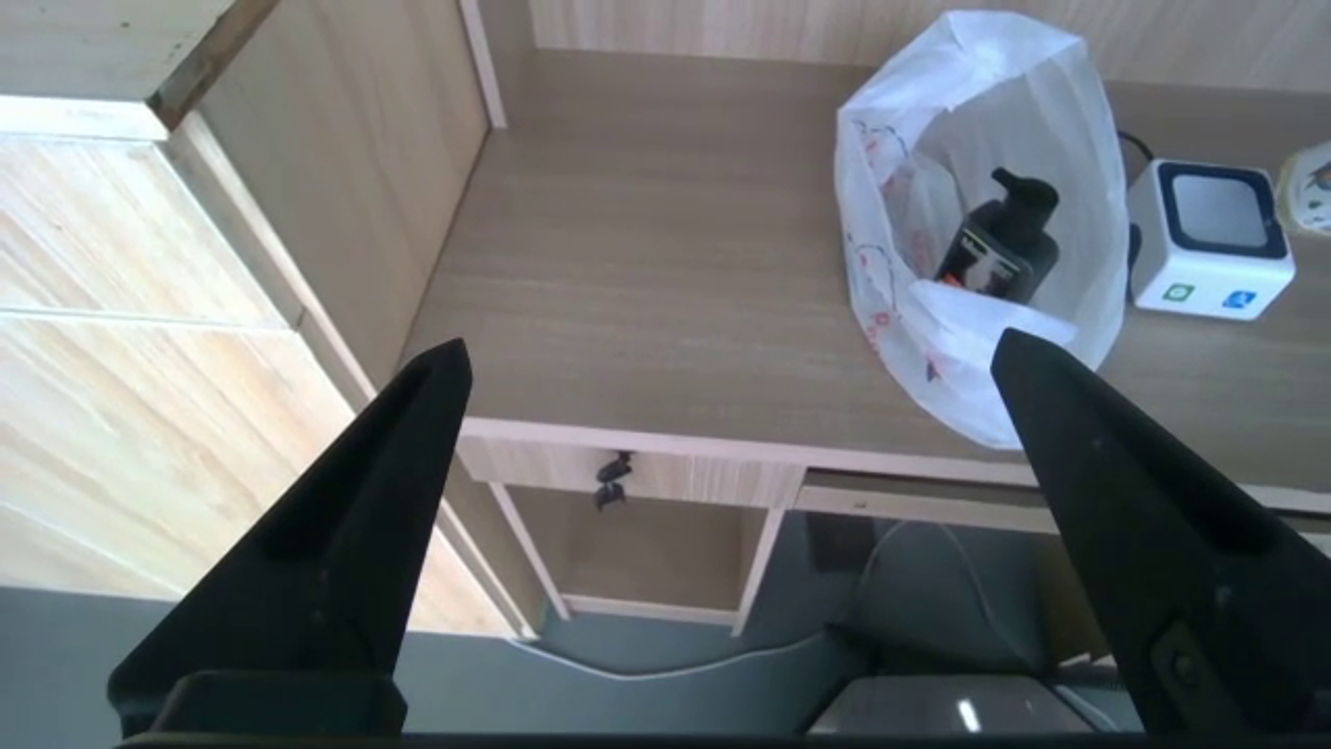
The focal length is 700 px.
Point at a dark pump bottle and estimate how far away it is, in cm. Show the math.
Pixel: (1001, 225)
Edge pixels: (965, 217), (1053, 264)
Apparent size = sqrt((1053 - 965)^2 + (264 - 217)^2) = 100 px
Real size: about 6.6 cm
Distance = focal length * real size / apparent size = 700 * 6.6 / 100 = 46.2 cm
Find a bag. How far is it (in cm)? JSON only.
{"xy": [914, 342], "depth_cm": 47.9}
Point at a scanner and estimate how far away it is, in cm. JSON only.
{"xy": [1221, 215], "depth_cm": 54.2}
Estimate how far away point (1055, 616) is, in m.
1.096
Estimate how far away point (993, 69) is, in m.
0.600
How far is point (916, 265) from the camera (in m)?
0.569
